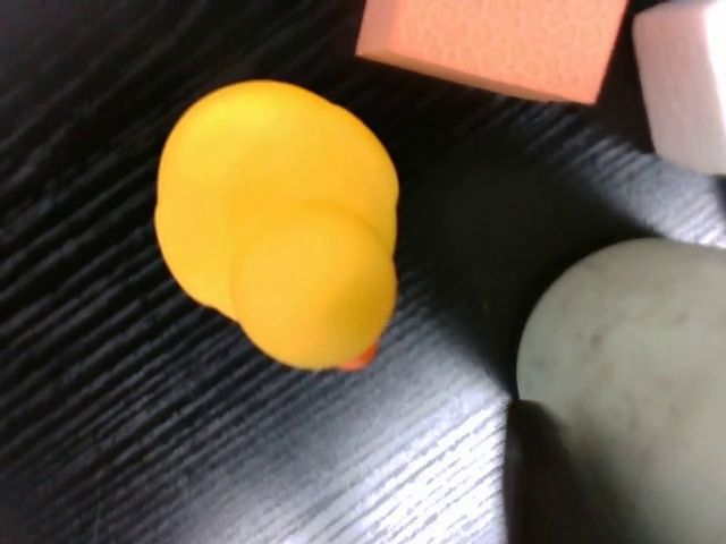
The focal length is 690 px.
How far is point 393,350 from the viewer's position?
0.550ft

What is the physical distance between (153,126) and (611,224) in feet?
0.359

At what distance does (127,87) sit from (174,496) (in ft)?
0.311

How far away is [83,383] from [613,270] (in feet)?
0.387

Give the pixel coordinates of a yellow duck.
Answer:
(278,221)

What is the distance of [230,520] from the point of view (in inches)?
6.68

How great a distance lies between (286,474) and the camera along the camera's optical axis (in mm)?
170

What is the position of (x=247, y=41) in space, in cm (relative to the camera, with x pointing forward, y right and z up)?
(14.4, -2.4, 4.9)

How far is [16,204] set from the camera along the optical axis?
0.470ft

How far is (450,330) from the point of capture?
171 millimetres

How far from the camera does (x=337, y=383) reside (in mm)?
167

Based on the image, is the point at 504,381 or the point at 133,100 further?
the point at 504,381

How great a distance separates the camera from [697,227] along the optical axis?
17.4 cm

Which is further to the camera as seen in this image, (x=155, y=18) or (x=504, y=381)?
(x=504, y=381)

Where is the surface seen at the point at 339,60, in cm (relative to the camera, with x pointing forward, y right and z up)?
(14.9, -0.6, 4.7)

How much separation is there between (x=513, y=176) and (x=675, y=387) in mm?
74

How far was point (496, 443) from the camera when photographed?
96mm
